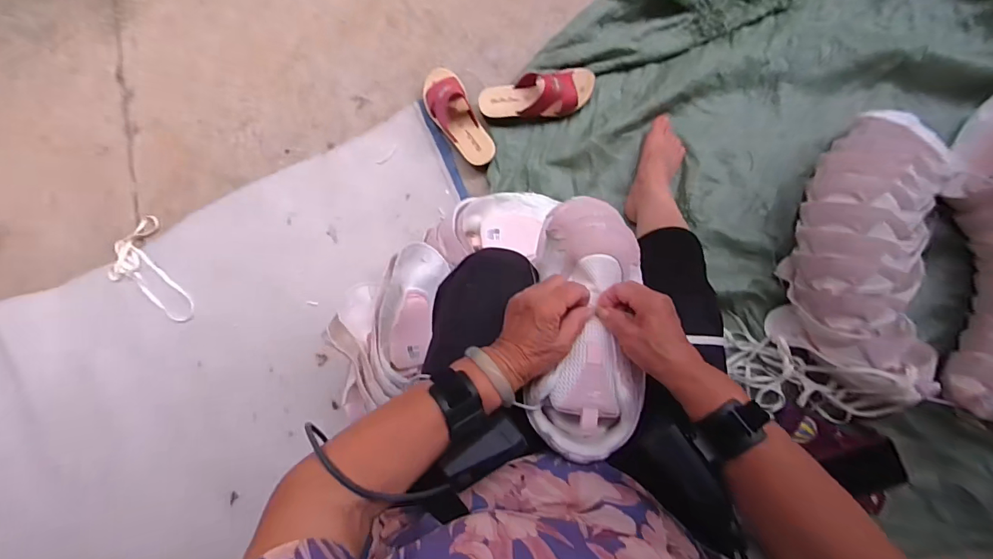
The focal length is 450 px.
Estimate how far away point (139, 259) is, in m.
0.96
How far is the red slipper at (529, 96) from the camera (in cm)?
89.8
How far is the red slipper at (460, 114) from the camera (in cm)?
90.6
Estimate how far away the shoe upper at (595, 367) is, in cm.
48.5
